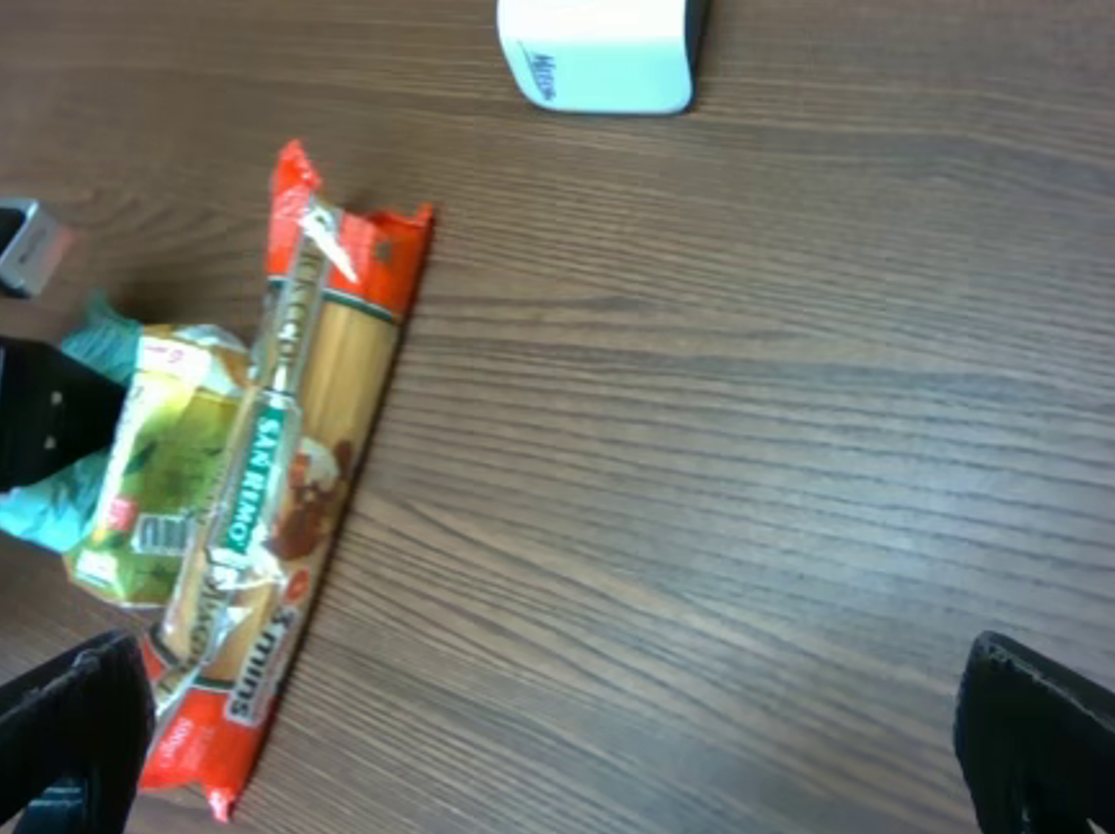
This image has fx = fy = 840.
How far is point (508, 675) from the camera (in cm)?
36.2
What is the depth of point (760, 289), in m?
0.37
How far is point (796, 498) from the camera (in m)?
0.34
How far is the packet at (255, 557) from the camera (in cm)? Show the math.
True size ≈ 26.6 cm
Edge pixels: (193, 783), (350, 214)
Size in pixels = sqrt((350 - 193)^2 + (783 - 214)^2) = 590 px
Distance from the camera = focal length * true size / size in pixels = 840 * 26.6 / 590 = 37.9 cm
